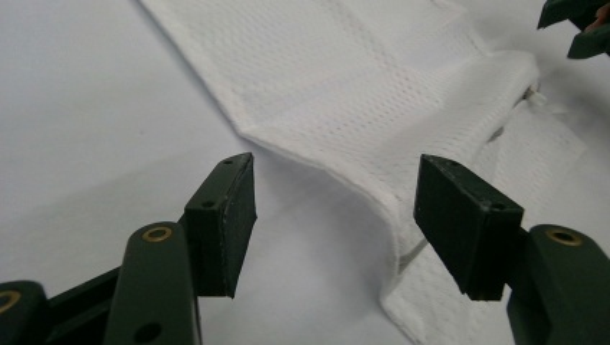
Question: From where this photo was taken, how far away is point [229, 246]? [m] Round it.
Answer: 0.08 m.

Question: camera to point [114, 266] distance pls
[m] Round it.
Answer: 0.12 m.

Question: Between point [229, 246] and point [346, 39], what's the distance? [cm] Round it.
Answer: 20 cm.

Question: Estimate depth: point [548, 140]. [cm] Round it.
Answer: 28 cm.

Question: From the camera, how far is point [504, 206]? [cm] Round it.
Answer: 7 cm.

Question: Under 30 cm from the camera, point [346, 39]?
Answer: Yes.

